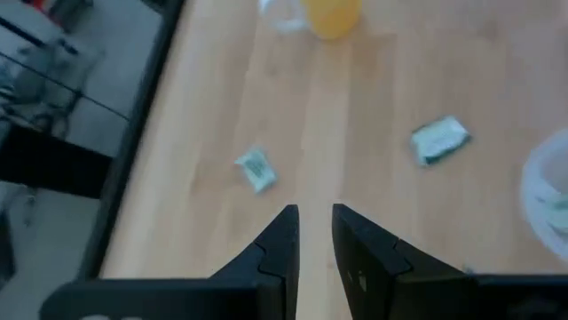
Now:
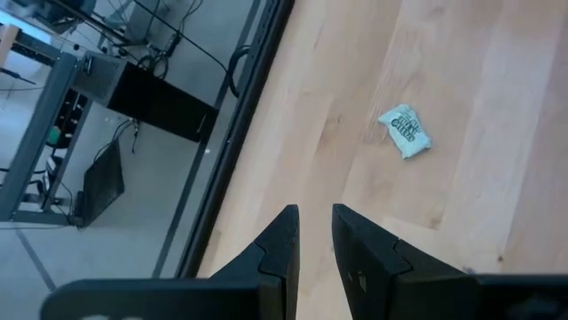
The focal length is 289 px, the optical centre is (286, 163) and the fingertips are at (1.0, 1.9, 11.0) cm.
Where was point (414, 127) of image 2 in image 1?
[262, 165]
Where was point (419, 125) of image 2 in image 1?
[266, 163]
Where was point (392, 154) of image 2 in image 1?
[248, 190]
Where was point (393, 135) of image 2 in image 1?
[248, 174]
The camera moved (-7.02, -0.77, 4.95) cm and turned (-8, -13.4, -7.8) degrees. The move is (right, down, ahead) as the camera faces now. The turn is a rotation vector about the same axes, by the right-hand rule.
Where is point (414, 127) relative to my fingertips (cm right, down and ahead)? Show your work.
Match in image 1: (262, 165)
Lens distortion: small
Corrected for the turn = (262, 165) rotated by (8, 13.4, 7.8) degrees = (333, 126)
Parallax in x = 333 - 414 = -81 px
Pixels from centre = 333 - 286 = 47 px
Depth = (focal length * move right - pixels from centre * move ahead) / parallax = (289 * (-7.02) - 47 * 4.95) / (-81) = (-2028.78 - 232.65) / (-81) = -2261.43 / (-81) = 27.9 cm
Right of the camera = (x - centre x) * depth / focal length = (414 - 286) * 27.9 / 289 = 12.4 cm
Down from the camera = (y - centre y) * depth / focal length = (127 - 163) * 27.9 / 289 = -3.5 cm
From the fingertips = (right, down, depth) - fingertips = (12.4, -3.5, 27.9) - (1.0, 1.9, 11.0) = (11.4, -5.4, 16.9) cm
Would the fingertips close on that exact spot? no
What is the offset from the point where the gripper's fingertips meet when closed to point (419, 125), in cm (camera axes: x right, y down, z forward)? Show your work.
Match in image 1: (266, 163)
Lens distortion: small
Corrected for the turn = (266, 163) rotated by (8, 13.4, 7.8) degrees = (337, 124)
Parallax in x = 337 - 419 = -82 px
Pixels from centre = 337 - 286 = 51 px
Depth = (focal length * move right - pixels from centre * move ahead) / parallax = (289 * (-7.02) - 51 * 4.95) / (-82) = (-2028.78 - 252.45) / (-82) = -2281.23 / (-82) = 27.8 cm
Right of the camera = (x - centre x) * depth / focal length = (419 - 286) * 27.8 / 289 = 12.8 cm
Down from the camera = (y - centre y) * depth / focal length = (125 - 163) * 27.8 / 289 = -3.7 cm
From the fingertips = (right, down, depth) - fingertips = (12.8, -3.7, 27.8) - (1.0, 1.9, 11.0) = (11.8, -5.6, 16.8) cm
Would the fingertips close on that exact spot? no
